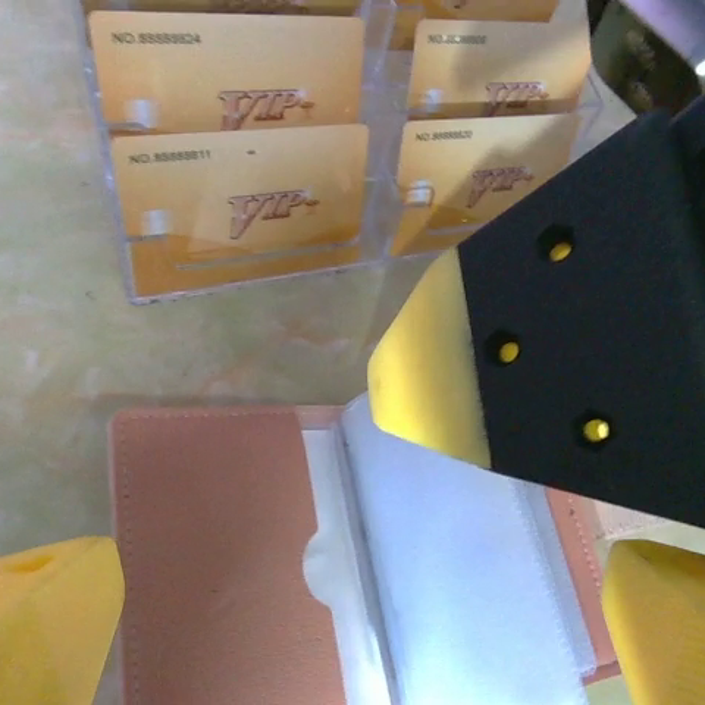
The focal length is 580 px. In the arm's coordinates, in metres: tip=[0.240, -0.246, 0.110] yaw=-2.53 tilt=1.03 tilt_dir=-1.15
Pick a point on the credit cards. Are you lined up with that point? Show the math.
Credit cards: at (229, 147)
Where the gripper would land if lowered straight down: (273, 584)
Gap right in the picture ~ -0.031 m
Gap up in the picture ~ 0.126 m
Picture right, in the arm's axes = (cos(yaw), sin(yaw)) = (cos(-2.53), sin(-2.53)) = (-0.819, -0.574)
Picture up, in the arm's axes = (-sin(yaw), cos(yaw)) = (0.574, -0.819)
Move = gap right * picture right + gap up * picture up = -0.031 * (-0.819, -0.574) + 0.126 * (0.574, -0.819) = (0.098, -0.085) m
New position = tip + move = (0.240, -0.246) + (0.098, -0.085) = (0.338, -0.331) m
Distance to move = sqrt(0.098**2 + (-0.085)**2) = 0.130 m
Lined up (within 0.02 m)? 0.130 >= 0.02, so no
